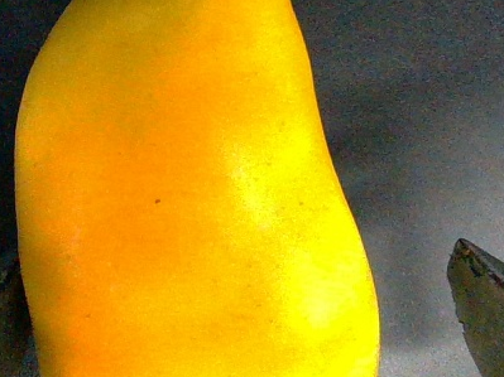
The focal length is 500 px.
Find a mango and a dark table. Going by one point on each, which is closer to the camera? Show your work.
Mango: pixel (191, 207), depth ≈ 7.1 cm
Dark table: pixel (493, 83), depth ≈ 12.1 cm
Compare the depths: 7.1 < 12.1
Answer: mango
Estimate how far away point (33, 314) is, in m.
0.08
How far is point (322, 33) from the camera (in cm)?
12.1
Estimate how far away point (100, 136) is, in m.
0.07
